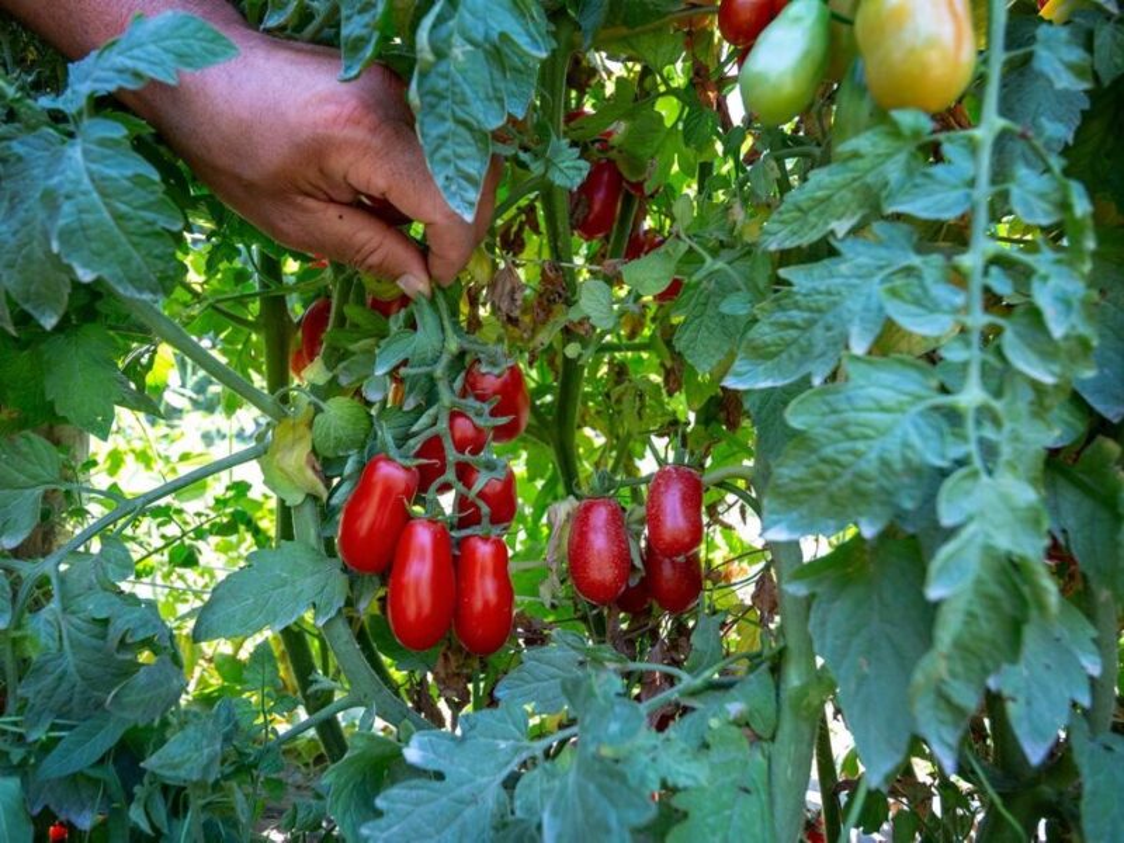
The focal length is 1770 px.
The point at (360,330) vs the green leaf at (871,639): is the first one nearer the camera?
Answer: No.
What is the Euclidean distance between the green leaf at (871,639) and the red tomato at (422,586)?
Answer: Approximately 265 millimeters.
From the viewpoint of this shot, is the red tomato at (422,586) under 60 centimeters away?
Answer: No.
